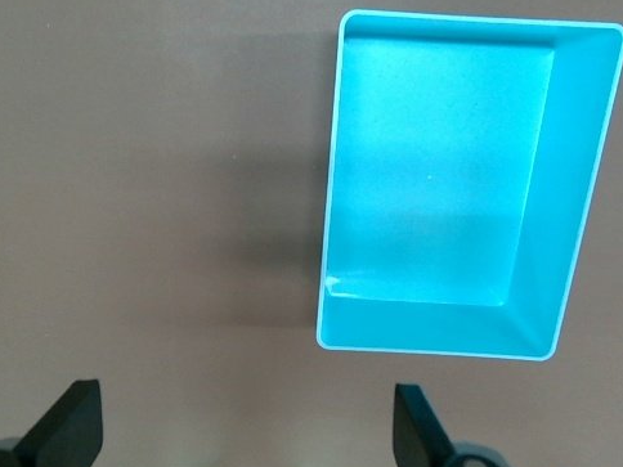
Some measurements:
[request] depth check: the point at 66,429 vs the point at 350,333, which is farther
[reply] Between the point at 66,429 and the point at 350,333, the one lying at greater depth is the point at 350,333.
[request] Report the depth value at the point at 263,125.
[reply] The distance between the lens and the point at 263,125 is 532 mm.
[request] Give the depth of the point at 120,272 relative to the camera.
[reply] The picture puts the point at 120,272 at a depth of 581 mm.
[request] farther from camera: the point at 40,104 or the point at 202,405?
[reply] Between the point at 202,405 and the point at 40,104, the one that lies farther from the camera is the point at 202,405.
